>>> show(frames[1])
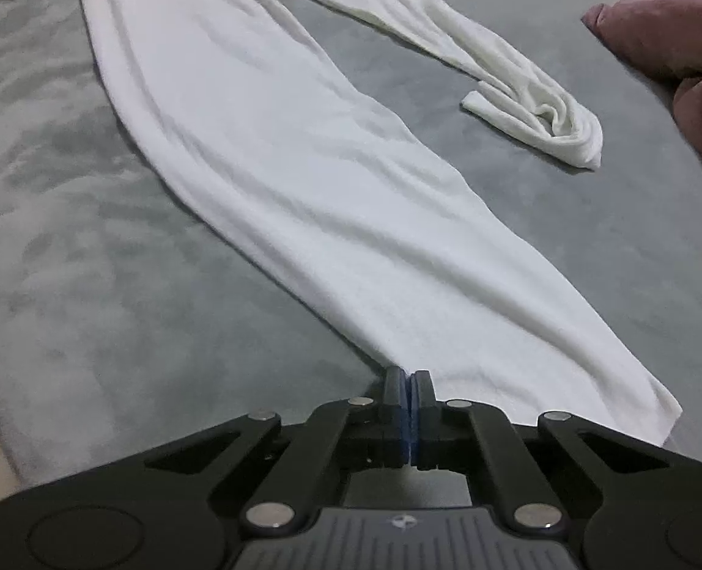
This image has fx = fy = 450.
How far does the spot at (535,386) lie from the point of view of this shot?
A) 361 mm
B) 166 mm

B) 166 mm

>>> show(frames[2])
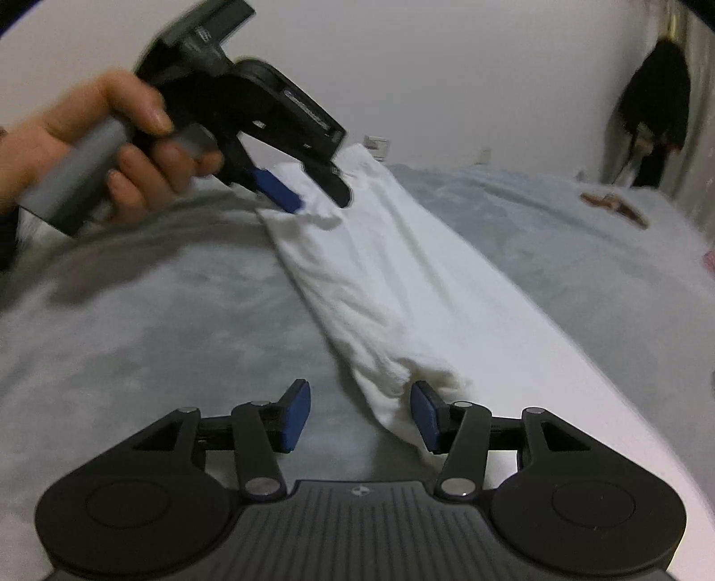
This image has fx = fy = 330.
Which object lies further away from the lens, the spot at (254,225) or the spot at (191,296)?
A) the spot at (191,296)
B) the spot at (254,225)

B) the spot at (254,225)

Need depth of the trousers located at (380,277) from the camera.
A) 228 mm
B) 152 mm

A) 228 mm

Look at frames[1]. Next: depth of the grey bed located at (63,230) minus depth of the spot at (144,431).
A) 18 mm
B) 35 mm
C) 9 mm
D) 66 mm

B) 35 mm

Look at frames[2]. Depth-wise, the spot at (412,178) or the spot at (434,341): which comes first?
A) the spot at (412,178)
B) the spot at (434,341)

B) the spot at (434,341)

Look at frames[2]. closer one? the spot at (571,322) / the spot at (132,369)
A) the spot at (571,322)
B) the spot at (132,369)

B) the spot at (132,369)

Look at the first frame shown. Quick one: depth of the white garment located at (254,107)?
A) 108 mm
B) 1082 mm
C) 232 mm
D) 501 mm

C) 232 mm

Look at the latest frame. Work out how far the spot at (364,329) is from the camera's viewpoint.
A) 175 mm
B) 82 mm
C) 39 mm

A) 175 mm

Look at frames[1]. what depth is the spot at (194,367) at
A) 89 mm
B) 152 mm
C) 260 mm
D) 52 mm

B) 152 mm

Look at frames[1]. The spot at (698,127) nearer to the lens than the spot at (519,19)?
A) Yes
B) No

A) Yes

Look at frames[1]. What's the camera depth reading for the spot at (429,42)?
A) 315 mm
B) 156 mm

A) 315 mm

